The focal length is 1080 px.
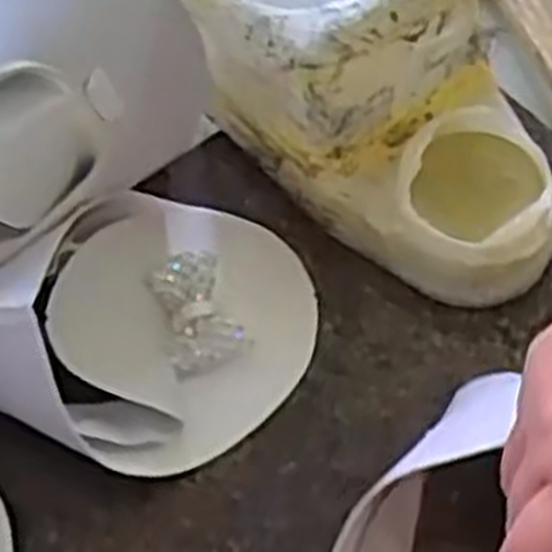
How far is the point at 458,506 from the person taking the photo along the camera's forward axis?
18.40 inches

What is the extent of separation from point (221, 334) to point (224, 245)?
0.049m

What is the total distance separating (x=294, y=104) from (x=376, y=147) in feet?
0.178

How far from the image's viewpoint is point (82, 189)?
49.2 centimetres

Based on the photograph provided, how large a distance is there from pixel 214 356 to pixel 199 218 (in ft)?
0.251

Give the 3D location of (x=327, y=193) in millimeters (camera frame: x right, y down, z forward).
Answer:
(24, -38, 496)

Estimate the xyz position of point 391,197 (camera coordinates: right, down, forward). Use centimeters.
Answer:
(5.2, -3.6, 48.4)

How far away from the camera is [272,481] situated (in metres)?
0.475

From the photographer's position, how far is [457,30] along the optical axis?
471mm

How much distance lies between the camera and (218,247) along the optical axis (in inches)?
20.49

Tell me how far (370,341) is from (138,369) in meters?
0.105

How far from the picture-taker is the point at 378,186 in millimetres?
490

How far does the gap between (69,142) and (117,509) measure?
15.7 centimetres

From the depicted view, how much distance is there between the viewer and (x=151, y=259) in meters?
0.516

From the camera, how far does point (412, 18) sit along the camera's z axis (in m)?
0.444

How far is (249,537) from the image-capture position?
464mm

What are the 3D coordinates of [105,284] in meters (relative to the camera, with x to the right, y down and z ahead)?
(-0.076, 0.003, 0.503)
